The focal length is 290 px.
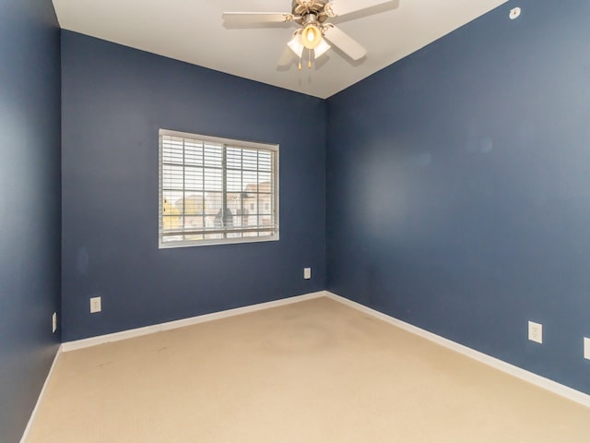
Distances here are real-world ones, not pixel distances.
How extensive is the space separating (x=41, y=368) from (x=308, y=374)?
1.70 m

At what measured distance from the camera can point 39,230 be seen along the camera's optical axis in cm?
178

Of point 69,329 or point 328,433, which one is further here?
point 69,329

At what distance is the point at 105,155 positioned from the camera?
2576 mm

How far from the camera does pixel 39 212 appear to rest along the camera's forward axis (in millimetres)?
1782

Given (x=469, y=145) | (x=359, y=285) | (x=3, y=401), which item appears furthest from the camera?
(x=359, y=285)

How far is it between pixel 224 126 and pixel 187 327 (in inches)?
84.1

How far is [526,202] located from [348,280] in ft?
6.64

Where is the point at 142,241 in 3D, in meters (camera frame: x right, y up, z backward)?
(-1.45, -0.19, -2.75)

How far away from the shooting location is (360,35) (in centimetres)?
249

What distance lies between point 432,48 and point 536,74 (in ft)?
3.07

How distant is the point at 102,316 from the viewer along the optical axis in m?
2.58

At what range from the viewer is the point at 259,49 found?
8.91ft

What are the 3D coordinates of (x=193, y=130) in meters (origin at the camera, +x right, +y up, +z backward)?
(-1.05, 0.94, -2.99)

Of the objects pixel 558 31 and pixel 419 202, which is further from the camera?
pixel 419 202

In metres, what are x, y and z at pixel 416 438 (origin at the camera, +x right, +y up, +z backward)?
(0.62, -1.11, -1.48)

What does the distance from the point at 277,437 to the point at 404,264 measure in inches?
77.3

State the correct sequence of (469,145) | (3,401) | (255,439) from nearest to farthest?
(3,401)
(255,439)
(469,145)

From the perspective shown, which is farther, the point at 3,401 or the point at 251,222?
the point at 251,222

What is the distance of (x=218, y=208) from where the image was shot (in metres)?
3.21

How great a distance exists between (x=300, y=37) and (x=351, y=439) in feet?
7.41

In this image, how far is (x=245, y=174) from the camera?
3381 mm

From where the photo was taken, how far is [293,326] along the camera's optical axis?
2.94 metres
